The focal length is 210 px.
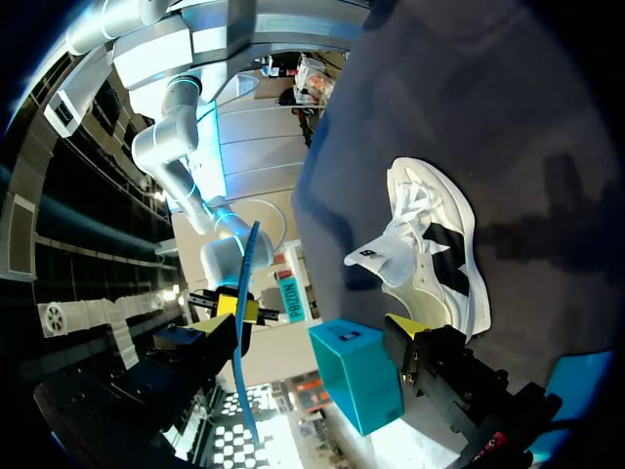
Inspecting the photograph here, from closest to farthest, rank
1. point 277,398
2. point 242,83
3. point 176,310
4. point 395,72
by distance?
point 395,72, point 242,83, point 277,398, point 176,310

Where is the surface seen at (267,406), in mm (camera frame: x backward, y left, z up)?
(-4535, 1296, -4967)

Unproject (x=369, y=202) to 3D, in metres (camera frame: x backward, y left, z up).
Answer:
(-0.444, -0.131, 0.082)

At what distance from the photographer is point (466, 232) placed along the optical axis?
204mm

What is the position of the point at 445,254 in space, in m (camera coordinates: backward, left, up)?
(-0.204, -0.158, -0.018)

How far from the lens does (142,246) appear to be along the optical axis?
4.41 metres

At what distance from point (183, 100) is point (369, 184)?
1.809ft

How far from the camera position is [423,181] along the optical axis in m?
0.23

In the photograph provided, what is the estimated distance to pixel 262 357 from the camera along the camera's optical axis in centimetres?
231.5

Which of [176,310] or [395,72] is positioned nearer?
[395,72]

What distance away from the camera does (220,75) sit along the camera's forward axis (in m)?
0.47

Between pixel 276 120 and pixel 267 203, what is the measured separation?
1263 mm

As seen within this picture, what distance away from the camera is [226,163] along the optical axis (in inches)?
88.41

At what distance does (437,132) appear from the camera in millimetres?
225

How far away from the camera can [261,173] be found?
228.6 cm

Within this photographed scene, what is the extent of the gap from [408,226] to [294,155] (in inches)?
100.69

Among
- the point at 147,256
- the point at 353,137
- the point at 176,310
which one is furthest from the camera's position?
the point at 176,310

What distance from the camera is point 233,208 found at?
85.69 inches

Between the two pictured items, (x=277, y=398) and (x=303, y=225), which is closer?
(x=303, y=225)

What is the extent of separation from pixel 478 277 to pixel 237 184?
234.6 centimetres

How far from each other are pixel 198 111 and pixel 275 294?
1935 mm

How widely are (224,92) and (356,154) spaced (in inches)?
119.90

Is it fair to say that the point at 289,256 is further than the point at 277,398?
No
